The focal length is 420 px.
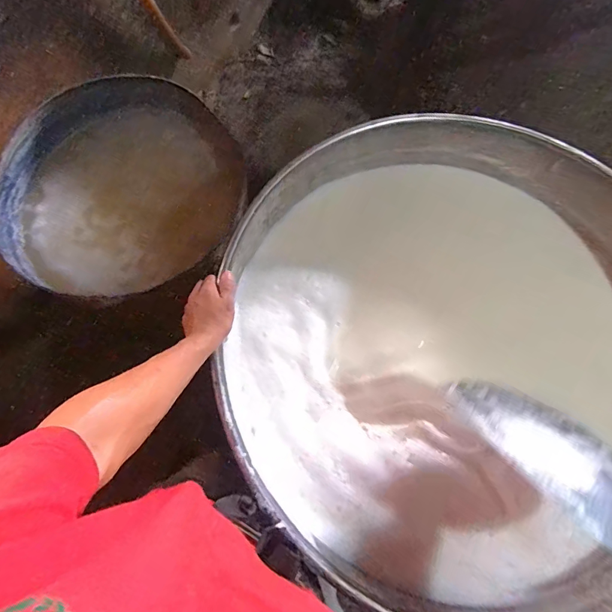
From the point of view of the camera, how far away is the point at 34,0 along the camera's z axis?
88.1 centimetres

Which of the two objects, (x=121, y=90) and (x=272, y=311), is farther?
(x=121, y=90)

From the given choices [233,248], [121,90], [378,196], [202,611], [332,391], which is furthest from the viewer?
[121,90]

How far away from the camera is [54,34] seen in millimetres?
978

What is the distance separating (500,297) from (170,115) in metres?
0.87

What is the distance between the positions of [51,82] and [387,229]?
106.6 cm

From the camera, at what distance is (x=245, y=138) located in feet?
5.45

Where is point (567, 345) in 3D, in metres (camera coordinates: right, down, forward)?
(0.469, 0.064, 0.833)

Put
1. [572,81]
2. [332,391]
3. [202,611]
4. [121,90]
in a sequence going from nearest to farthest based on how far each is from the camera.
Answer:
[202,611] → [332,391] → [121,90] → [572,81]

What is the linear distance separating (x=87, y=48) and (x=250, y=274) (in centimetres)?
94.9

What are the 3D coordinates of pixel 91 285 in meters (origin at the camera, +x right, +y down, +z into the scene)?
(-0.503, -0.048, 0.922)

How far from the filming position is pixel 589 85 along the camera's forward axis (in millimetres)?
1055

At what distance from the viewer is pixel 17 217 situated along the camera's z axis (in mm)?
891

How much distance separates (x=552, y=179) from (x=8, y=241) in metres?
1.13

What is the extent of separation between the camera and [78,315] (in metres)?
0.77

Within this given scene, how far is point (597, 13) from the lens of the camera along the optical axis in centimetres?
95.0

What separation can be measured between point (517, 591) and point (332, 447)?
12.35 inches

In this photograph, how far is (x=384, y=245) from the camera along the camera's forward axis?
82.8 cm

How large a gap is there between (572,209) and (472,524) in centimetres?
60.3

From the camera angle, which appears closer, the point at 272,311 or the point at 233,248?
the point at 233,248

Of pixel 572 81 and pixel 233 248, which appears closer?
pixel 233 248

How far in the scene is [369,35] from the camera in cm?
198.3

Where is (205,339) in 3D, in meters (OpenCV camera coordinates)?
(-0.140, 0.044, 0.566)
